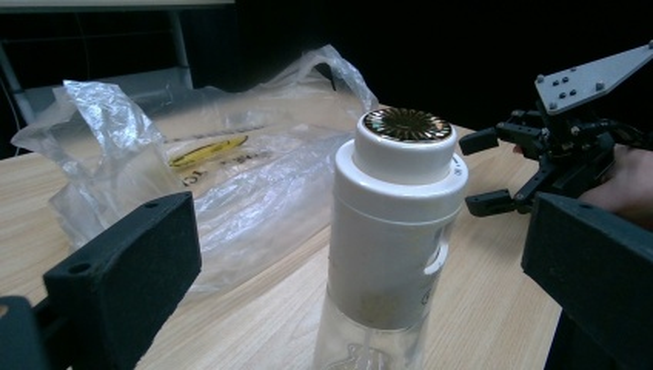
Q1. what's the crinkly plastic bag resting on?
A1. a light wooden table

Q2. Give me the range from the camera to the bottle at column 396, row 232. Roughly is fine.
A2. 10 centimetres

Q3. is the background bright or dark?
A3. mostly dark

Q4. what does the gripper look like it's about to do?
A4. maybe grab the white and clear container

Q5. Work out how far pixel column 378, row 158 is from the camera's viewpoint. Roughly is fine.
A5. 10 centimetres

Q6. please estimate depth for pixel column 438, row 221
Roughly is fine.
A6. 11 centimetres

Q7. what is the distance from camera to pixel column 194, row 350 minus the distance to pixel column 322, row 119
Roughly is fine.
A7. -29 centimetres

